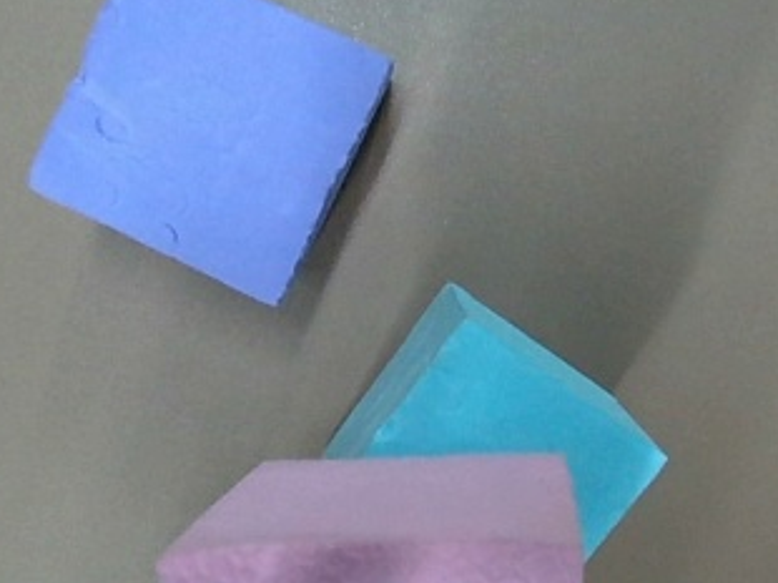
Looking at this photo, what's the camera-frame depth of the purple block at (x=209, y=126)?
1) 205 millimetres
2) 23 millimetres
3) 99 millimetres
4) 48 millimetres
1
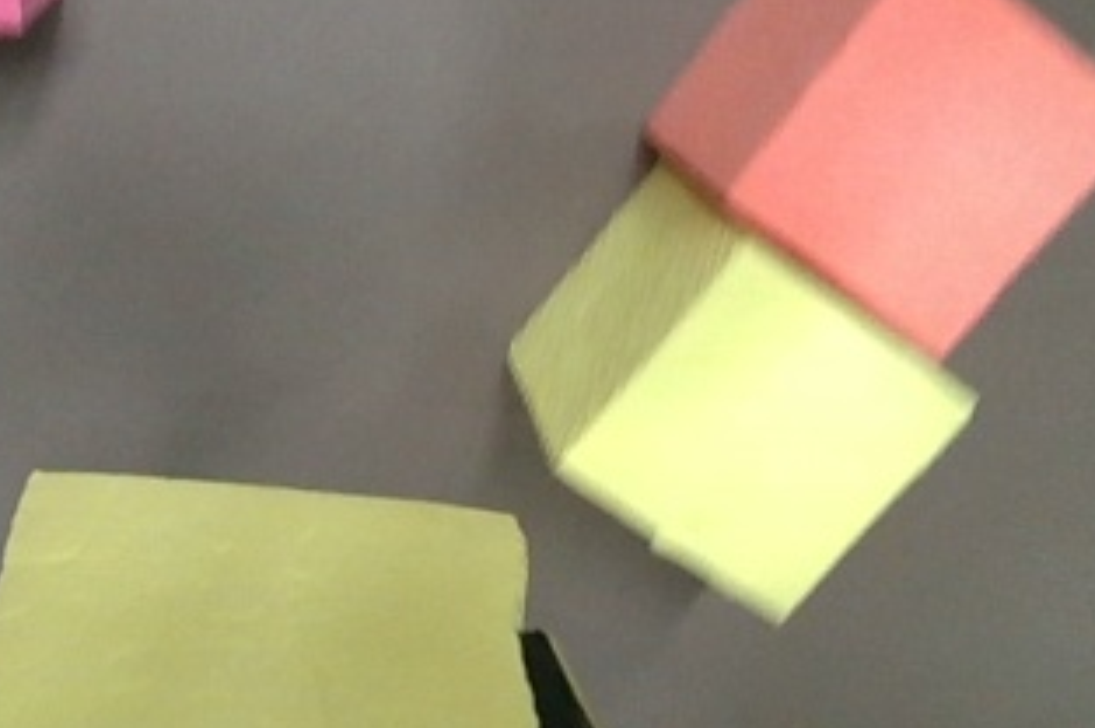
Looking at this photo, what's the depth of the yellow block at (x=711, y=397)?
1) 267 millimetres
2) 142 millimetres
1
